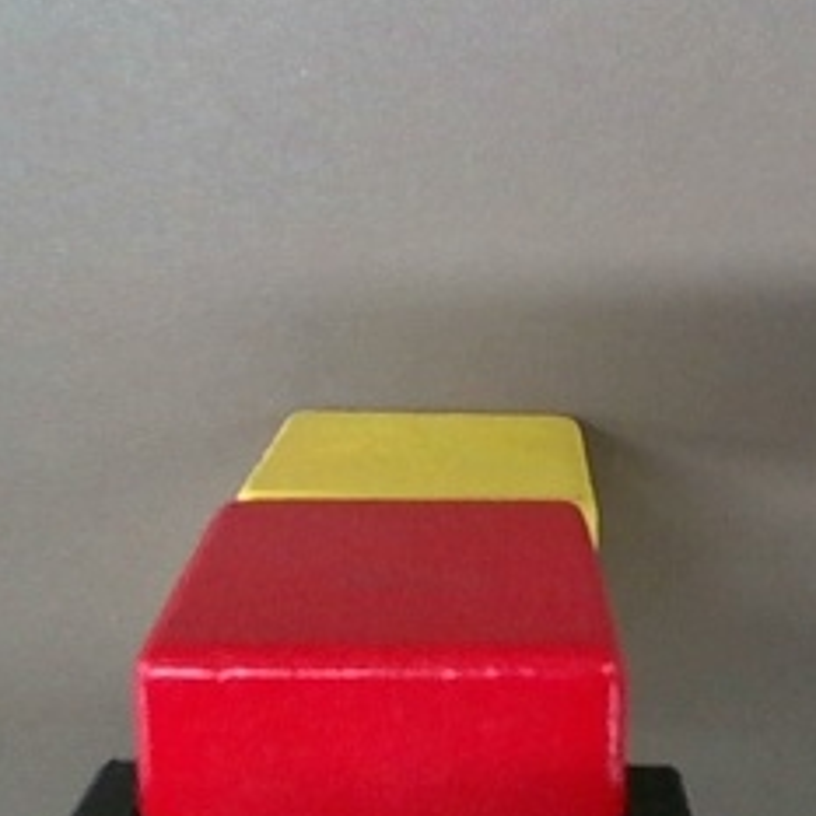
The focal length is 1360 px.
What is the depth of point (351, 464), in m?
0.201
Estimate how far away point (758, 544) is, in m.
0.236
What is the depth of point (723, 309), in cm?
22.8
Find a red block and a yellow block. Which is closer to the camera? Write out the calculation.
Red block: pixel (383, 674), depth ≈ 13.7 cm
Yellow block: pixel (411, 457), depth ≈ 20.5 cm
Compare the depths: 13.7 < 20.5
Closer to the camera: red block
